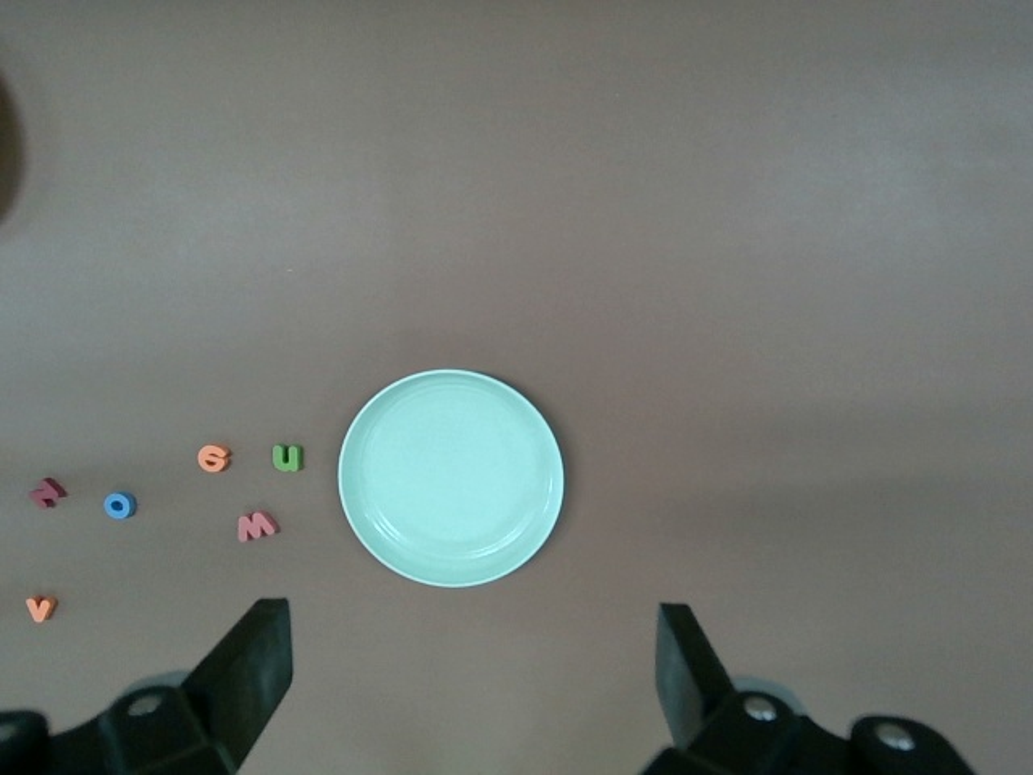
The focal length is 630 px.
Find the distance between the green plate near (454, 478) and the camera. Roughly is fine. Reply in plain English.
Seen from the camera, the green plate near (454, 478) lies at a depth of 57 cm.
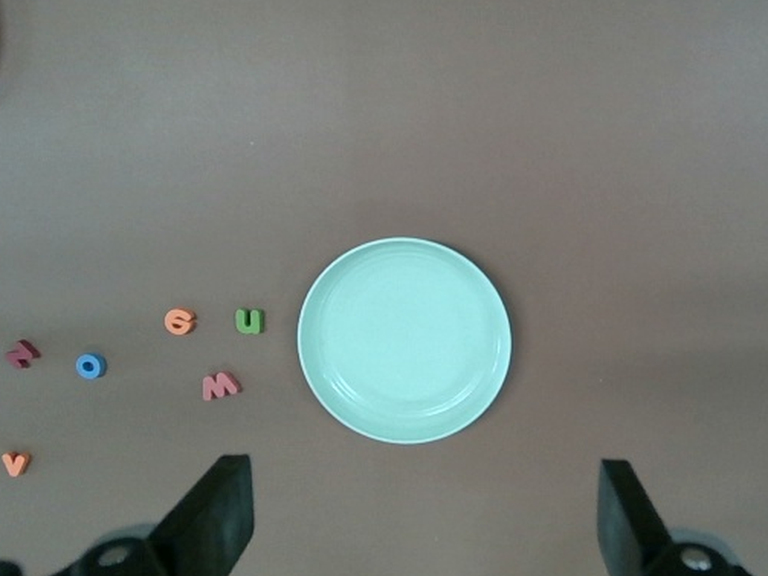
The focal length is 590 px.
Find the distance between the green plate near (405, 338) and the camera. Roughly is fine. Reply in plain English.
Seen from the camera, the green plate near (405, 338) lies at a depth of 57 cm.
